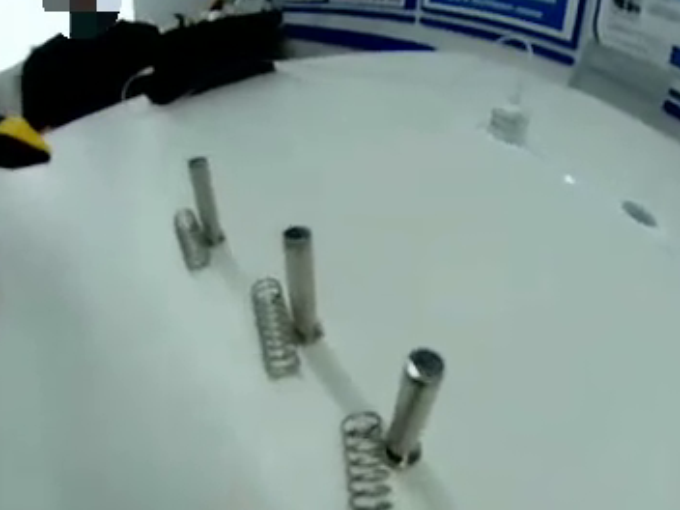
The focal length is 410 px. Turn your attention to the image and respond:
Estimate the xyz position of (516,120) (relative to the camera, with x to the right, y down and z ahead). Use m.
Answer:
(0.183, -0.151, 0.390)

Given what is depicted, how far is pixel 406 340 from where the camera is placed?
0.19 metres

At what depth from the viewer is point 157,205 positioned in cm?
29.6

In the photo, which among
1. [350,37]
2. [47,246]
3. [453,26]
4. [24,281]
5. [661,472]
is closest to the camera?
[661,472]

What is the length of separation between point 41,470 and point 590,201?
43.5cm

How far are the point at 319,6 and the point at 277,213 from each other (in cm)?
394.7

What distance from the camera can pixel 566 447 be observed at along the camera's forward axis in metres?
0.14

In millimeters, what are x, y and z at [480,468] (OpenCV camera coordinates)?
(55, 81, 134)

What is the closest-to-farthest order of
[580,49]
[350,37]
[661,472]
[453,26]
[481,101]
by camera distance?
[661,472]
[481,101]
[580,49]
[453,26]
[350,37]

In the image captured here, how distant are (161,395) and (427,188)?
239mm

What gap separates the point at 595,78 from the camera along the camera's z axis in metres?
1.47

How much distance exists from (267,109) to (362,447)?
439 mm

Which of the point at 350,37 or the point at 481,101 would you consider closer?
the point at 481,101

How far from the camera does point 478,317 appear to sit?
0.20 meters

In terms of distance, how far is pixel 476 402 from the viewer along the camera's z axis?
159 millimetres

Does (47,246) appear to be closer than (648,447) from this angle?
No

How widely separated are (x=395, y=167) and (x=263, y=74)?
45.2 cm

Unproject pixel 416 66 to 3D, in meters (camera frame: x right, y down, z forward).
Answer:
(0.144, -0.383, 0.742)

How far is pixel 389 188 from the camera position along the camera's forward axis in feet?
1.01

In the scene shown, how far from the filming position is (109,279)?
22.7cm

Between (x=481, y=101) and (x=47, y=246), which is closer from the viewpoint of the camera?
(x=47, y=246)

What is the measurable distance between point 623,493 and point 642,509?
13 millimetres

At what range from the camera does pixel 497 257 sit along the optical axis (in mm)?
242
